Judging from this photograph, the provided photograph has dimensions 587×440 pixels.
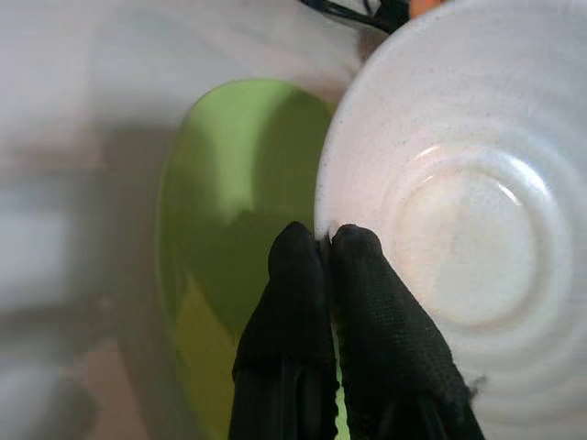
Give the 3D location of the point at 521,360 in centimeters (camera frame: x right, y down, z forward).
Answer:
(8.5, 5.4, 13.9)

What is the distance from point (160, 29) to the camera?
0.22 metres

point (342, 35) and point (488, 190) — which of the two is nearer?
point (488, 190)

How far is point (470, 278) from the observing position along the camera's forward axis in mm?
146

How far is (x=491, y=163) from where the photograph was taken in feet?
0.52

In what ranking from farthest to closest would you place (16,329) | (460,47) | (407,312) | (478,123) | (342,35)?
(342,35) > (478,123) > (460,47) > (16,329) > (407,312)

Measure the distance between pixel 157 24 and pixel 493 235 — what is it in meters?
0.22

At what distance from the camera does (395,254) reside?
13.8 cm

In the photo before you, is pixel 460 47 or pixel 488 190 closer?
pixel 460 47

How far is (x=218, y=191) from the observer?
0.489ft

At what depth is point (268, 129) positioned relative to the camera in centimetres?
17.7

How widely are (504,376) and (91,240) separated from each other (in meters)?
0.16

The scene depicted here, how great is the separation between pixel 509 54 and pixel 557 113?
0.03 metres

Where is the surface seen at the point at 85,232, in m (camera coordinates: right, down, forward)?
(-0.075, 0.005, 0.130)

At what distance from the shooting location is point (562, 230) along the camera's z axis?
157mm

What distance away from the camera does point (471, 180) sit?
156mm

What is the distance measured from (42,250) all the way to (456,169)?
15.8 cm

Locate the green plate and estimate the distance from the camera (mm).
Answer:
[230, 183], 153 mm
